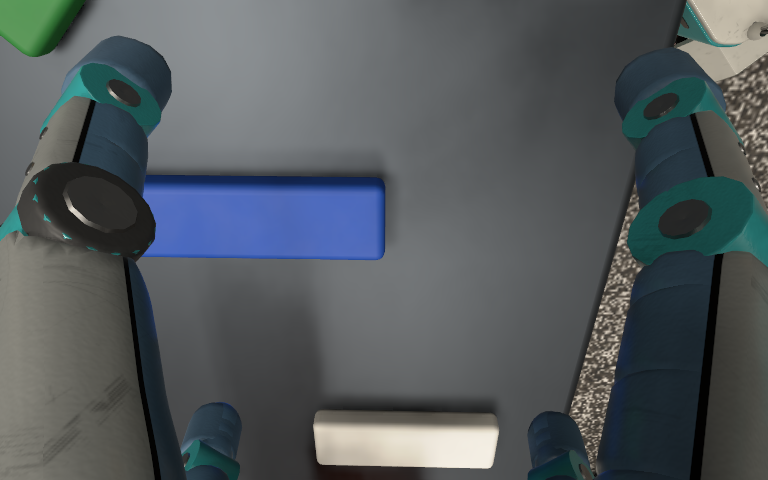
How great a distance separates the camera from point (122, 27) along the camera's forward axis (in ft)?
0.741

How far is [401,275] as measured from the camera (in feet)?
0.961

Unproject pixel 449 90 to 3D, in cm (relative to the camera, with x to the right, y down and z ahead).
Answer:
(3.2, -7.2, 23.7)

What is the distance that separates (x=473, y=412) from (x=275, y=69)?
0.261m

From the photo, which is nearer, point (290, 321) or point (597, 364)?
point (290, 321)

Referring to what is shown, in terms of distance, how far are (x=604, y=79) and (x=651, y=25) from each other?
0.093ft

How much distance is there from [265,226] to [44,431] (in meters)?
0.218

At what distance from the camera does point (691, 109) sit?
74mm

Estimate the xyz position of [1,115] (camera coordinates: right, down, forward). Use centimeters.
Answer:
(-19.4, -6.3, 24.9)

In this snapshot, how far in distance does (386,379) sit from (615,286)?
1183 millimetres

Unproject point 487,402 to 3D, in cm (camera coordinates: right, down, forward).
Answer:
(7.3, 11.5, 34.7)

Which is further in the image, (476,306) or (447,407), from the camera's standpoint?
(447,407)

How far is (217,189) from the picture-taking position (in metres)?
0.248

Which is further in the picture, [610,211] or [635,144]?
[610,211]

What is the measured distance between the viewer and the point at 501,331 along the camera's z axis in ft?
1.028

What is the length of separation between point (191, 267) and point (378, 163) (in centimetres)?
13.1

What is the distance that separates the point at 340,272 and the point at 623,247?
1.177 m

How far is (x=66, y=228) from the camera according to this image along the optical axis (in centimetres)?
5.6

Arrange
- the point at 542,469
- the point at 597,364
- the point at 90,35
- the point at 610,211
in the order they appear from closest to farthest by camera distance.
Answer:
the point at 542,469 → the point at 90,35 → the point at 610,211 → the point at 597,364

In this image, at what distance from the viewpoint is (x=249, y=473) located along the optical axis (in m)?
0.395

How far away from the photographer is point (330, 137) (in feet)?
0.822

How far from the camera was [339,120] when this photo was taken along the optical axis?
0.806 ft

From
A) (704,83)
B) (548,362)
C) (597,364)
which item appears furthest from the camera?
(597,364)
